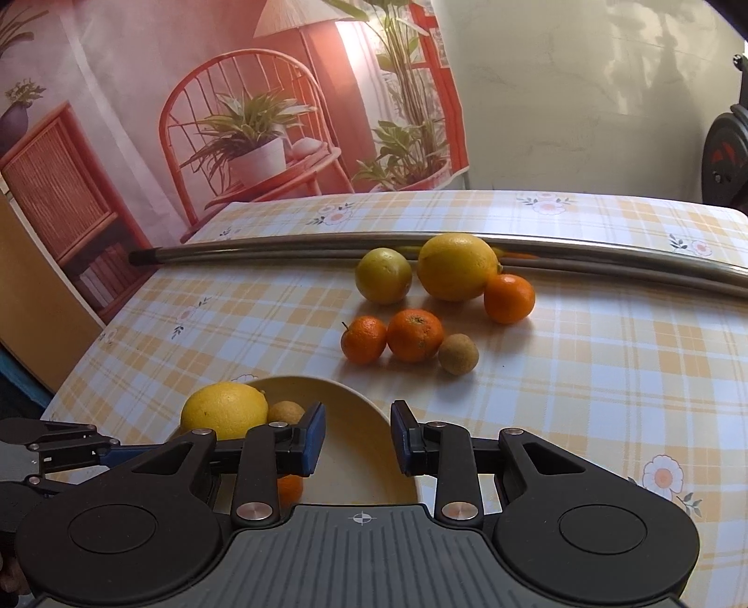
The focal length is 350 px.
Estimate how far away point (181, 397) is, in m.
0.291
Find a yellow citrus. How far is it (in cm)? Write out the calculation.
Location: (456, 262)
Opposite edges: (458, 233), (458, 301)
Apparent span = 301 − 233 = 68 px
Actual span ≈ 5.1 cm
Depth = focal length × actual span ÷ apparent span = 350 × 5.1 ÷ 68 = 26.2 cm
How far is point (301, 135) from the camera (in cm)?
74.3
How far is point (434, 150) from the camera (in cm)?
97.9
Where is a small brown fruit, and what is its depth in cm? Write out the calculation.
Location: (458, 353)
Opposite edges: (443, 340), (472, 369)
Apparent span = √((472 − 443)² + (369 − 340)²) = 41 px
Actual span ≈ 2.7 cm
Depth = focal length × actual span ÷ apparent span = 350 × 2.7 ÷ 41 = 23.0 cm
